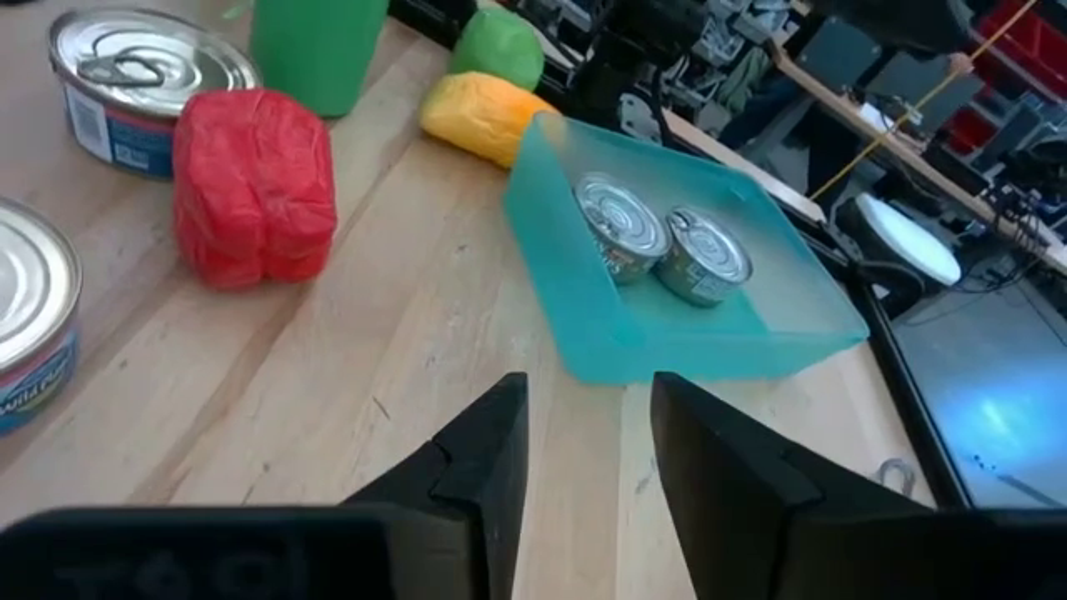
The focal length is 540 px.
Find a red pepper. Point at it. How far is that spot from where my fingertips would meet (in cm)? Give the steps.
Where the fingertips would meet: at (589, 395), depth: about 10.9 cm
Red pepper: at (255, 189), depth: about 22.0 cm
Ahead = object depth - fingertip depth = 22.0 - 10.9 = 11.1 cm
Right of the fingertips: about -12.6 cm
Down from the fingertips: about -6.5 cm
Distance = sqrt(ahead^2 + right^2 + down^2) = sqrt(11.1^2 + (-12.6)^2 + (-6.5)^2) = 18.0 cm
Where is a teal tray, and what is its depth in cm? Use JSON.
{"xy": [582, 325], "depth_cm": 31.0}
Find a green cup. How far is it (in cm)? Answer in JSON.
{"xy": [320, 49], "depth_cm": 32.2}
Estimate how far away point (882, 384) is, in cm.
51.9
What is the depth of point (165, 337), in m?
0.224
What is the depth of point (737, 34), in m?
1.883
